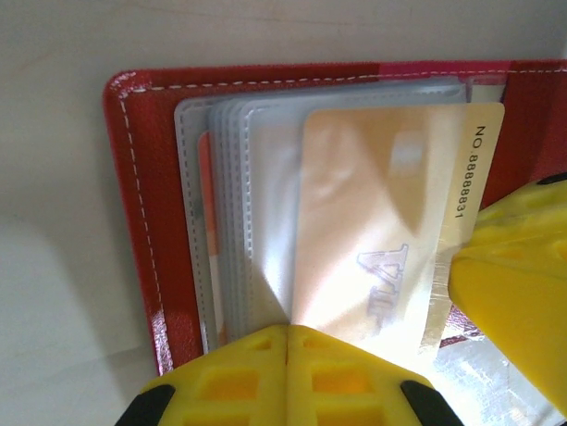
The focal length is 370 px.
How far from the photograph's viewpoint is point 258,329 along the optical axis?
88 millimetres

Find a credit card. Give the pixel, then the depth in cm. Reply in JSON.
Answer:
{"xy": [383, 219], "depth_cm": 9.0}

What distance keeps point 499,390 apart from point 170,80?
0.762 feet

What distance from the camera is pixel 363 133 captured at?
0.255 ft

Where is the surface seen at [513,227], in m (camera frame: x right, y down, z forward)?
(0.065, 0.004, 0.103)

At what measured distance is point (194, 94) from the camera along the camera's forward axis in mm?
68

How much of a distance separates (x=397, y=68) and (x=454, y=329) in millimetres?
97

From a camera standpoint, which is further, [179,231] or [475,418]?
[475,418]

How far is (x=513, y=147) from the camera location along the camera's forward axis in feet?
0.373

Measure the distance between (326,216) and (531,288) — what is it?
47 millimetres

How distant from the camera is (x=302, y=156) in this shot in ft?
0.242

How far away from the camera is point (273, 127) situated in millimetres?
69

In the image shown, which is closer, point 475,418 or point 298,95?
point 298,95

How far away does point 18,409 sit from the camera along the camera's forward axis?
0.268ft

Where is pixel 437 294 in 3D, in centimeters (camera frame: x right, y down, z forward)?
(4.8, 2.5, 11.2)

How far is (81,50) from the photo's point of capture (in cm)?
6.1

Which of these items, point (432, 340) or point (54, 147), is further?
point (432, 340)

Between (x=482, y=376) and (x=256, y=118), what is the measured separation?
7.40 inches
